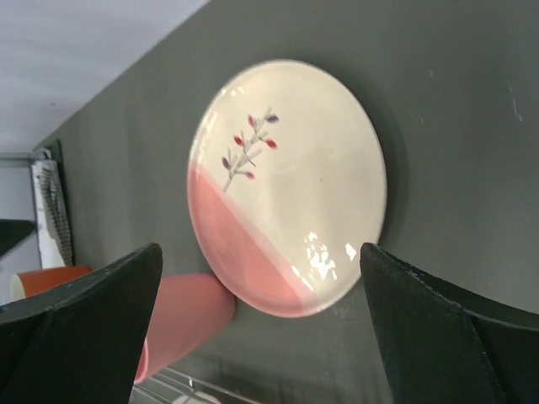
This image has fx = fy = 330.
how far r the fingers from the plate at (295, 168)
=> Roughly 12.8cm.
